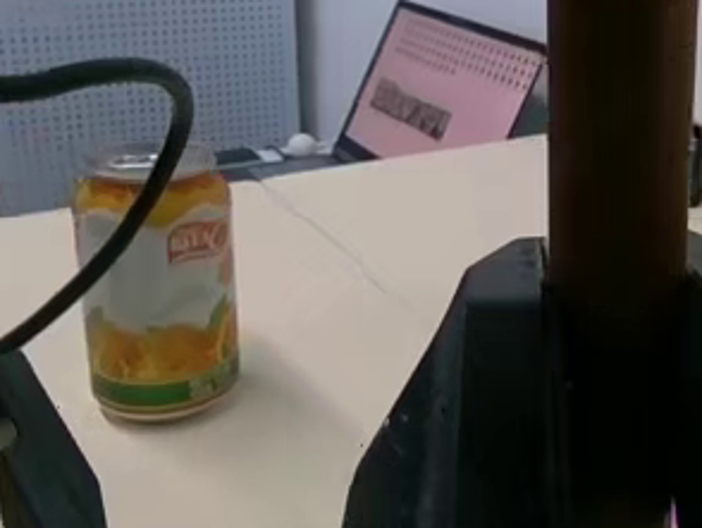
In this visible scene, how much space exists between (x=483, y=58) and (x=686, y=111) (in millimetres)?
1063

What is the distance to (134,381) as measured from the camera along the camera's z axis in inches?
17.23

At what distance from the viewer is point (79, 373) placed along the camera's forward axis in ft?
1.594

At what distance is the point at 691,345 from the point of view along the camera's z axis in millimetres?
76

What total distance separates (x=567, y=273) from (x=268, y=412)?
14.86 inches

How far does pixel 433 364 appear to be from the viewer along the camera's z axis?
0.243 ft

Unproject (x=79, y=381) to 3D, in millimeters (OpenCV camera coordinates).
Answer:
(-127, 55, 479)

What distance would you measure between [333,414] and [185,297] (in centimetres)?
8.4

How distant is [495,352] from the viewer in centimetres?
7.2

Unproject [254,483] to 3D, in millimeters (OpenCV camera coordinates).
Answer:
(-37, 88, 397)

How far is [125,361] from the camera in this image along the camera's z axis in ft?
1.430

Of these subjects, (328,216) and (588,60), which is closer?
(588,60)

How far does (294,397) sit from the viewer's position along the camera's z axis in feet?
1.498

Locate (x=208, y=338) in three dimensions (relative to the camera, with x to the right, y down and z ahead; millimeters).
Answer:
(-62, 33, 444)

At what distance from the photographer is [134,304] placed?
1.398ft

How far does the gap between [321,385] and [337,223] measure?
0.726ft

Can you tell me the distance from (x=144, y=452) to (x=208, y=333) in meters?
0.057

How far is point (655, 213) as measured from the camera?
2.95 inches
